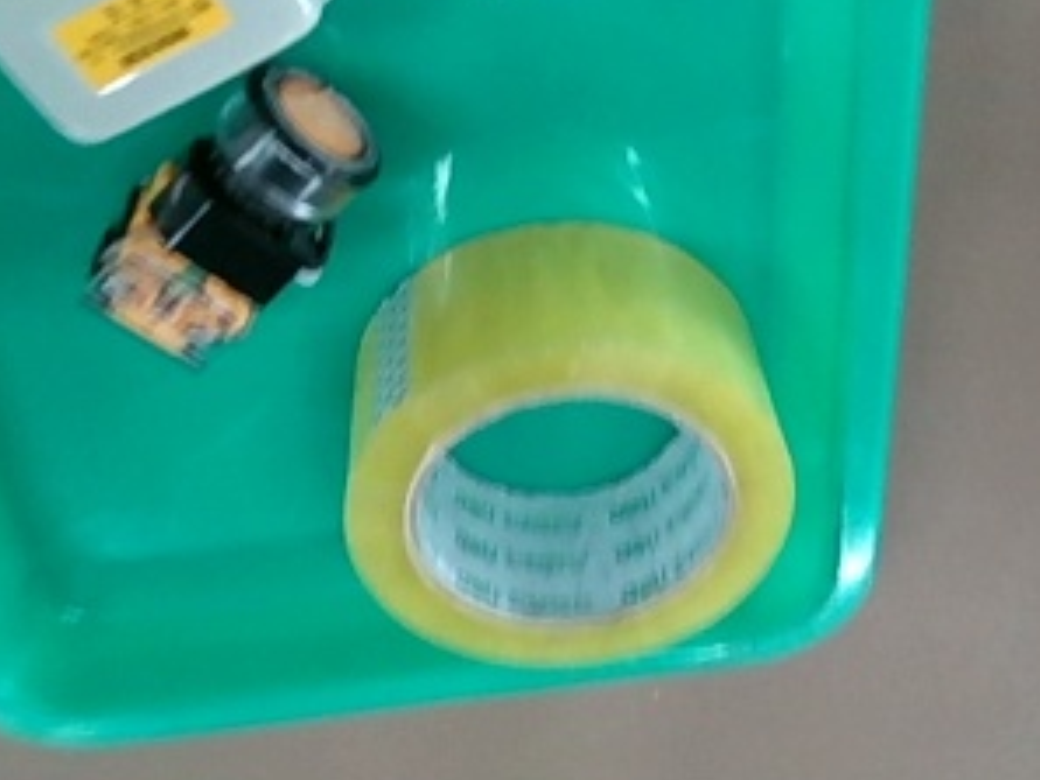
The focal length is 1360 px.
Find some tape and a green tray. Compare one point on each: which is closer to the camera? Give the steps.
Tape: at (537, 316), depth: about 31.1 cm
Green tray: at (92, 519), depth: about 37.9 cm
Depths: 31.1 < 37.9
Closer: tape
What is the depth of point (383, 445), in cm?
31.4
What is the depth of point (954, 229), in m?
0.353
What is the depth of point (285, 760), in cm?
45.9
